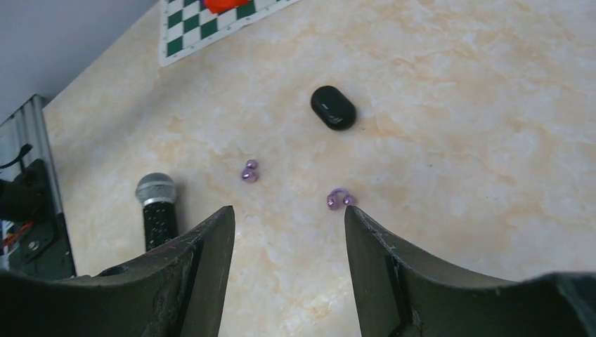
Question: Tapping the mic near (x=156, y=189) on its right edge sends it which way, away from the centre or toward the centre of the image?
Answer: Away from the centre.

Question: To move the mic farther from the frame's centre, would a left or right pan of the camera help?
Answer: Right.

